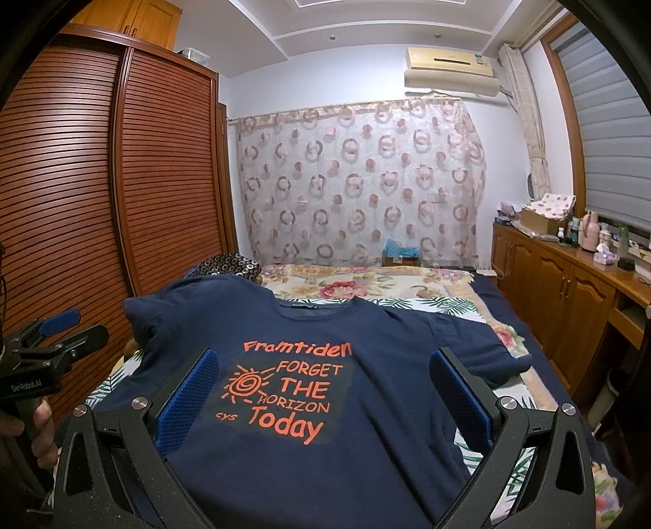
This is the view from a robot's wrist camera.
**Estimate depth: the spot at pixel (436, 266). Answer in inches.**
Roughly 80.1 in.

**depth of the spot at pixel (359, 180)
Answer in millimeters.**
Roughly 2024 mm.

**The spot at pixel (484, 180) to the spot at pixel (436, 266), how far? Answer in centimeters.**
Roughly 89.7 cm.

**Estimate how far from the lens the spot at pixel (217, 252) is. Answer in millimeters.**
Roughly 1385 mm.

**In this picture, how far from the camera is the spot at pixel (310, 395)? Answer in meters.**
Roughly 0.309 m.

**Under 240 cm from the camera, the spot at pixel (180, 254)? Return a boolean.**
True

